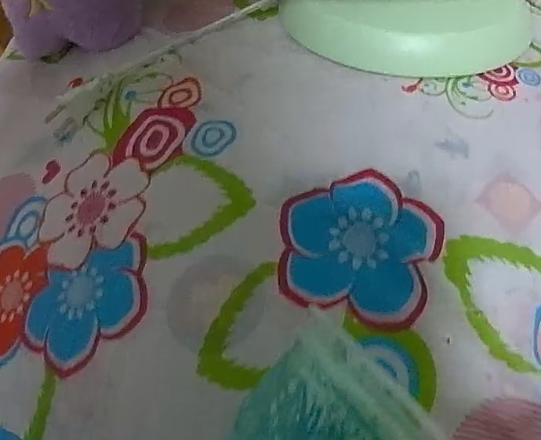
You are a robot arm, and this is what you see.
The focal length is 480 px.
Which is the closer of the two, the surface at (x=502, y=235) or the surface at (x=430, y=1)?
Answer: surface at (x=502, y=235)
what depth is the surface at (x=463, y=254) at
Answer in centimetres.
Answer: 21
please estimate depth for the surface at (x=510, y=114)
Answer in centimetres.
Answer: 25
